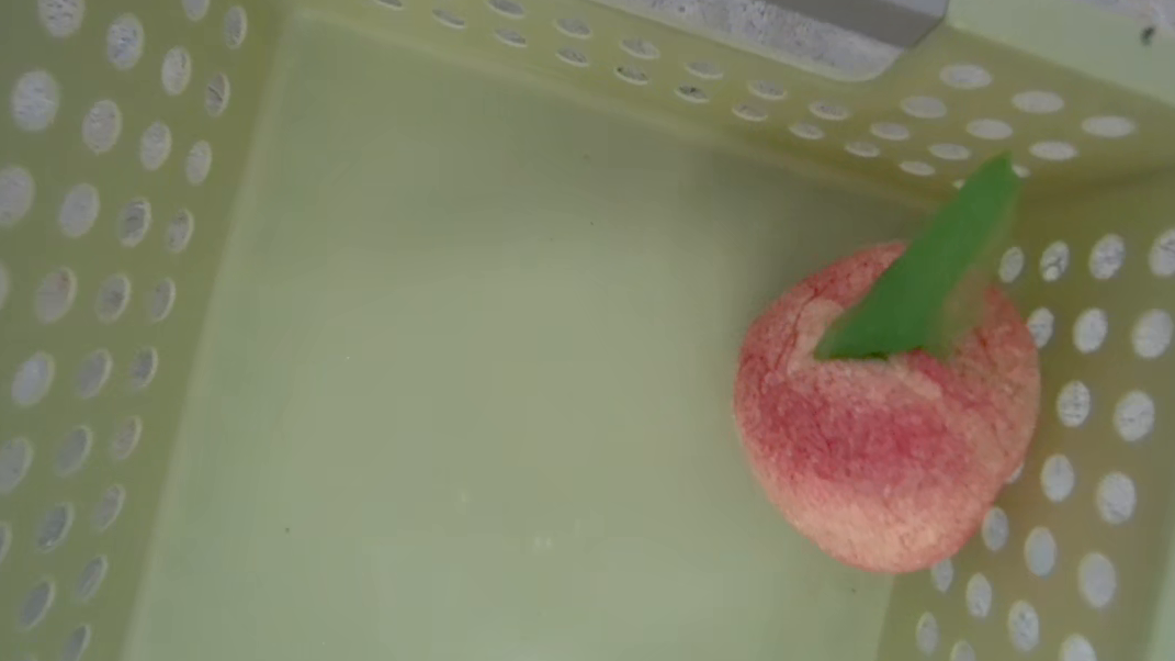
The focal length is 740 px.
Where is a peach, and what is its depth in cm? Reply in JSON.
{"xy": [884, 417], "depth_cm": 15.0}
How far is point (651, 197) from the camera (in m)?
0.203
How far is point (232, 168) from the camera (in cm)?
18.3
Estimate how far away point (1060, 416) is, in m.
0.157
